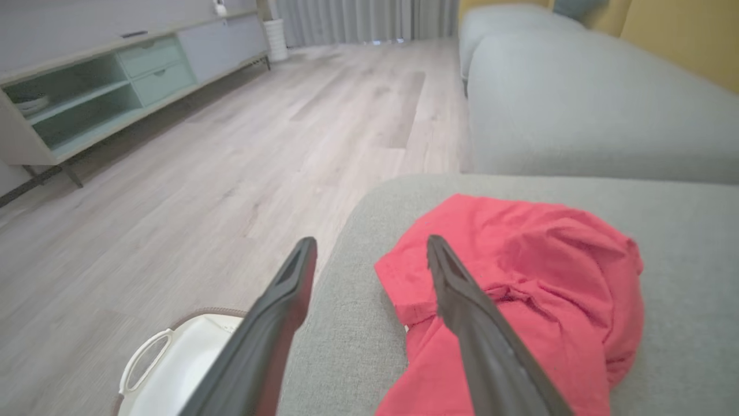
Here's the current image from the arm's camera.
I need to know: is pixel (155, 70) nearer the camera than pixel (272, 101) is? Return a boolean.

true

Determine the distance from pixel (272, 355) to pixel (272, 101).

7.0 ft

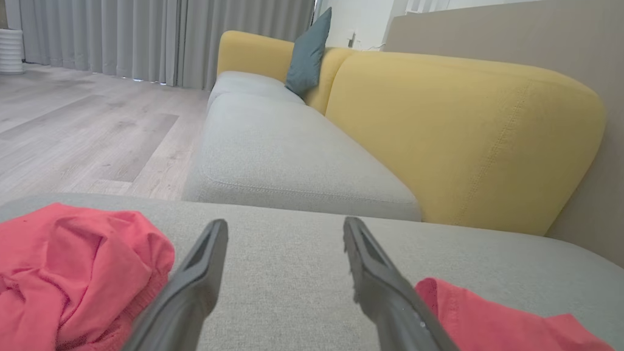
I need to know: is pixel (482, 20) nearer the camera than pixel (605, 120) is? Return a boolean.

false

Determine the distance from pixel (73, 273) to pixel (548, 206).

3.0 ft

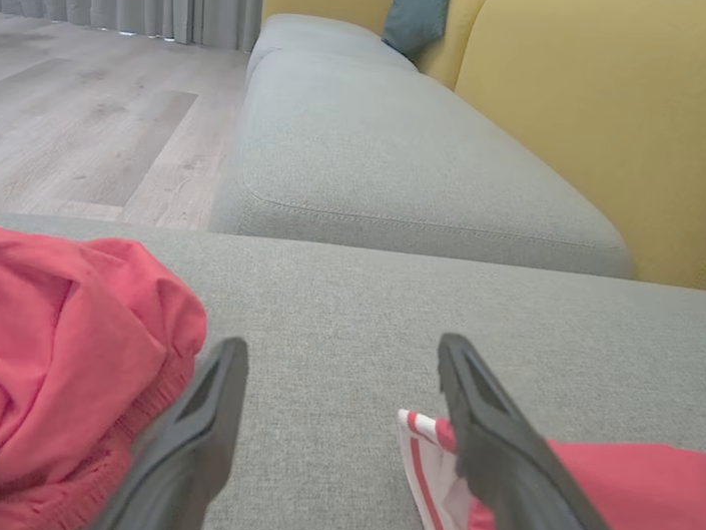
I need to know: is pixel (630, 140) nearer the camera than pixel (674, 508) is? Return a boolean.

false

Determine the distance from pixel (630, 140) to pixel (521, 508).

2.7 ft

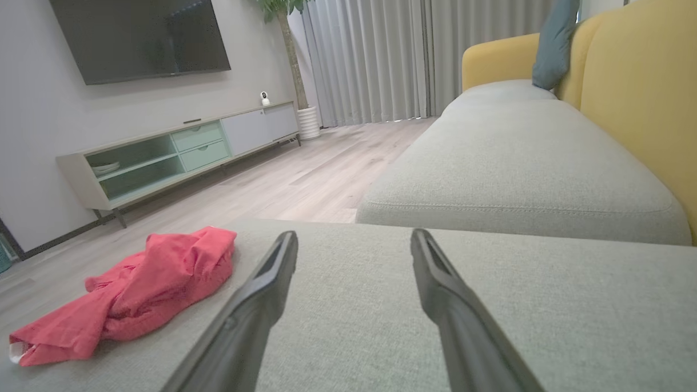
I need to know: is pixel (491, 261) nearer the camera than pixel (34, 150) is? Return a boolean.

true

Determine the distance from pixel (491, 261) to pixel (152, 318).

1.1 ft

